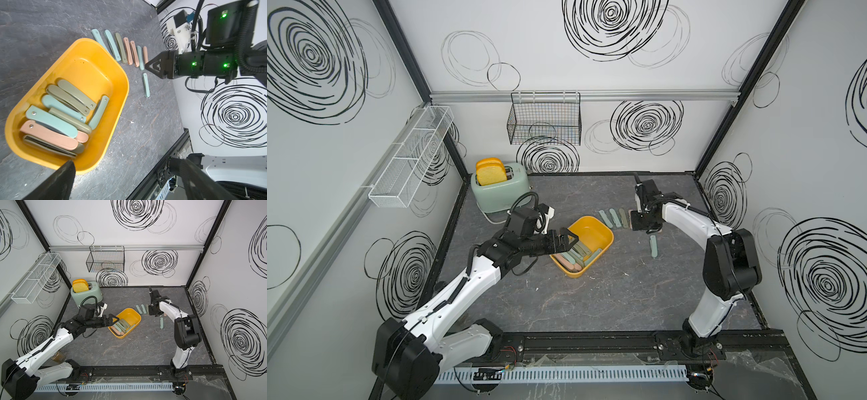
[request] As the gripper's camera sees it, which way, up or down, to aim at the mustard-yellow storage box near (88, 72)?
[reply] up
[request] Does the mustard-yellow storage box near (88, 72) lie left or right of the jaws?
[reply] left
